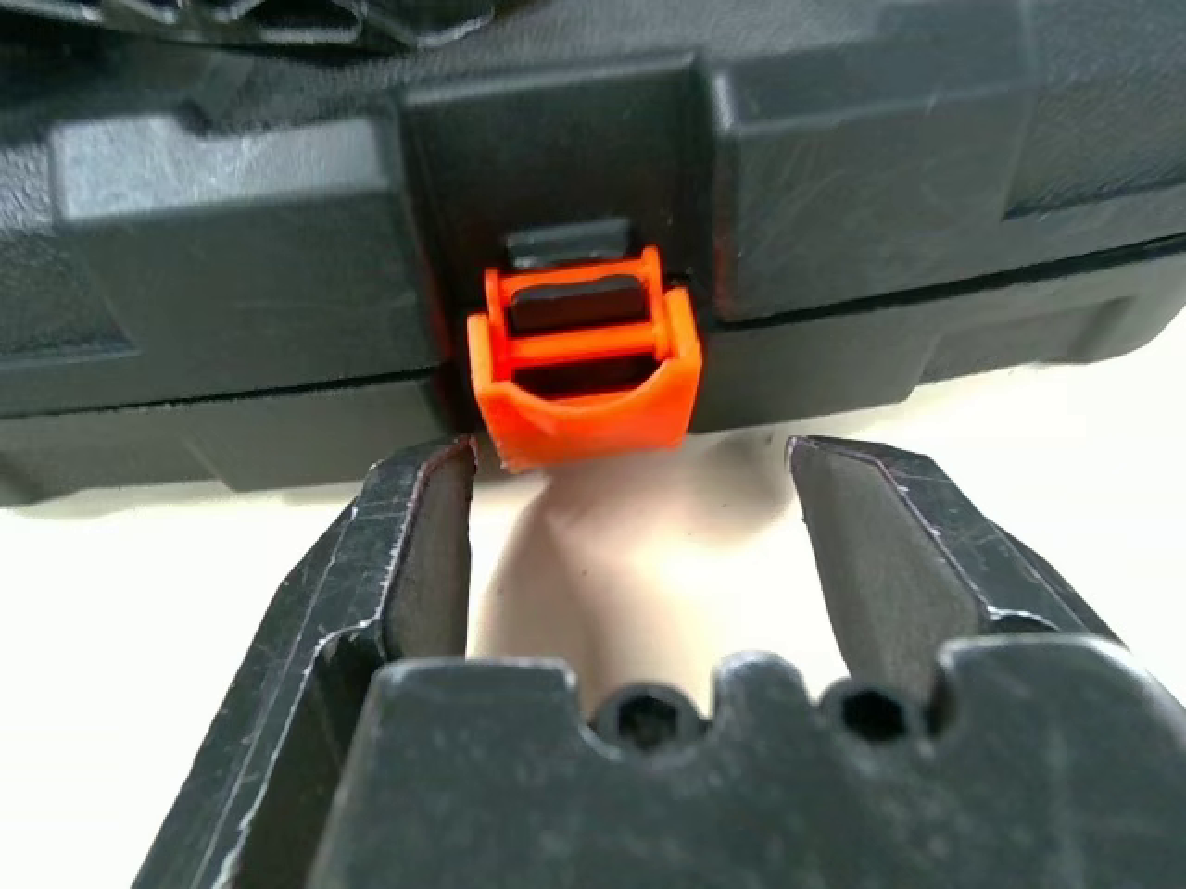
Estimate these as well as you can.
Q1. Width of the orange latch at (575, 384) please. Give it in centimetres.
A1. Around 2.8 centimeters.

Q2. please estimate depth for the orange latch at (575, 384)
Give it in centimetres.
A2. Around 9.8 centimeters.

